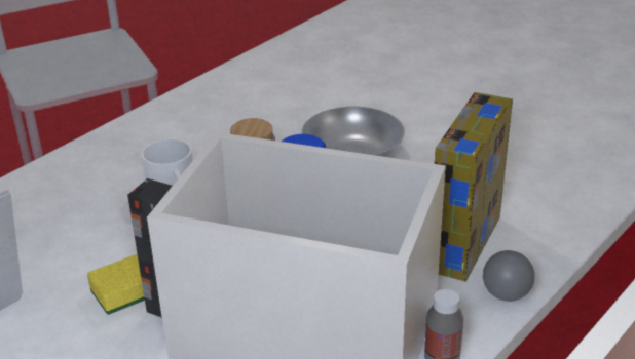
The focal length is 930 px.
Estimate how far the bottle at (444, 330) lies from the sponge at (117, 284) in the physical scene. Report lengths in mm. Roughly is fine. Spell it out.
Four hundred forty-one millimetres

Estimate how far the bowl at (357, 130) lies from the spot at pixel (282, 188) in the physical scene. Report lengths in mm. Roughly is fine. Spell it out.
Four hundred thirty-two millimetres

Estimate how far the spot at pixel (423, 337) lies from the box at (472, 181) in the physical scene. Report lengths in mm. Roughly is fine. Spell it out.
Two hundred nine millimetres

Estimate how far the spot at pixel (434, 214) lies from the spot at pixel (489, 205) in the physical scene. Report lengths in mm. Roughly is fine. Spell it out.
Two hundred forty millimetres

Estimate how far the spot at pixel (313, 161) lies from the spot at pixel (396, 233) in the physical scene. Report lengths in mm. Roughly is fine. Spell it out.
One hundred forty millimetres

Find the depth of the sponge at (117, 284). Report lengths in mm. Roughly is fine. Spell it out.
One thousand two hundred thirty-six millimetres

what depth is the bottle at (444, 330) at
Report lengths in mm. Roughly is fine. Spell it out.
One thousand one hundred six millimetres

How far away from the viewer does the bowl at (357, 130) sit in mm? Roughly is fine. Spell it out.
One thousand six hundred seven millimetres

